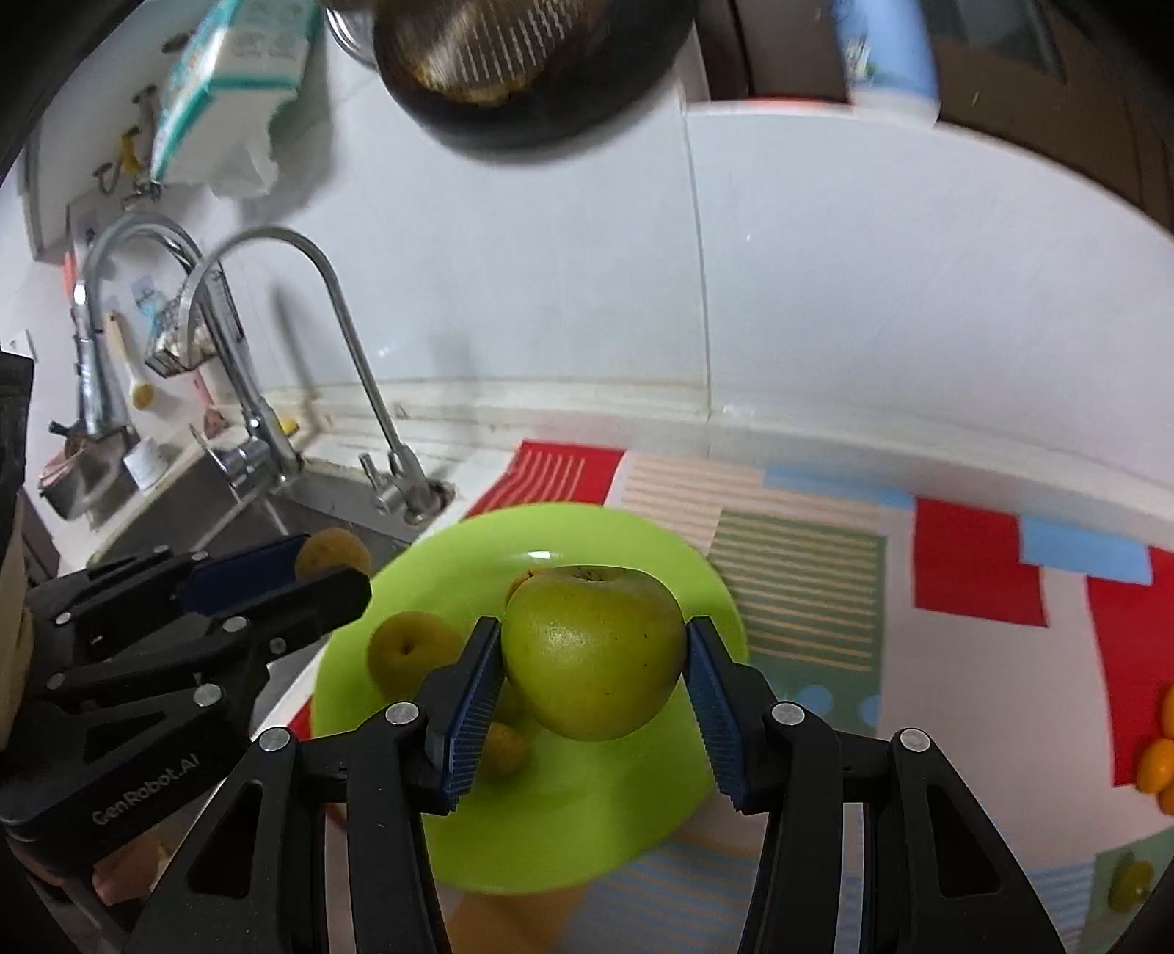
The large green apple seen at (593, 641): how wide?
approximately 4.6 centimetres
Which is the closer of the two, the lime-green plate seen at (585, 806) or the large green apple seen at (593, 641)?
the large green apple
